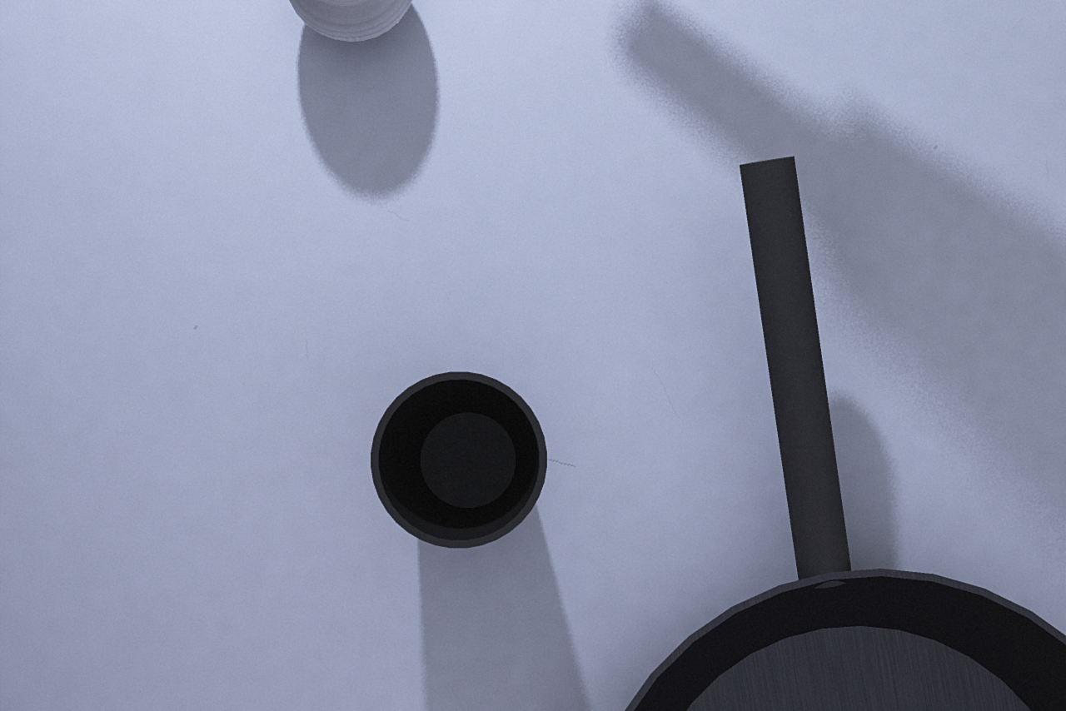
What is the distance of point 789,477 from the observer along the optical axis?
2.040ft

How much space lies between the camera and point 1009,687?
2.156ft

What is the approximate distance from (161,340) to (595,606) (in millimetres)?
220

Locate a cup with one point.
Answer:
(459, 459)

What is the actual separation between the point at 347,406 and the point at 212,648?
11.8 centimetres

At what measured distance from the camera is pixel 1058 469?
0.668 m

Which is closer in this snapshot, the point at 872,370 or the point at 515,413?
the point at 515,413

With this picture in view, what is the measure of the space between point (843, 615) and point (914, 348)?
0.120 m

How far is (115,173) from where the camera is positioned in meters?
0.679

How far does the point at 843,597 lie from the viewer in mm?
635

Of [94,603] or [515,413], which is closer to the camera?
[515,413]

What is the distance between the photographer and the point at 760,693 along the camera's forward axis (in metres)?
0.658

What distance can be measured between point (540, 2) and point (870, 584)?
28.8 centimetres

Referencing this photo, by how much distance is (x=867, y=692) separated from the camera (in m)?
0.658

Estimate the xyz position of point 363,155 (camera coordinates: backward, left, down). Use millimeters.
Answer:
(-679, 74, -88)

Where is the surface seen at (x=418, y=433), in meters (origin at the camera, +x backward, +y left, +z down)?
(-0.647, 0.048, 0.033)

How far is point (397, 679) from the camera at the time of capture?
66.3cm
